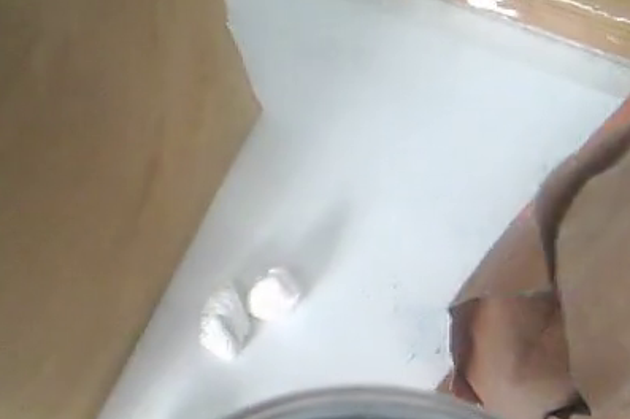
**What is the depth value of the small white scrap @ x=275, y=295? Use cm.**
That's 29.8 cm.

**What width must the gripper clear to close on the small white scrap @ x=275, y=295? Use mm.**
Roughly 22 mm.

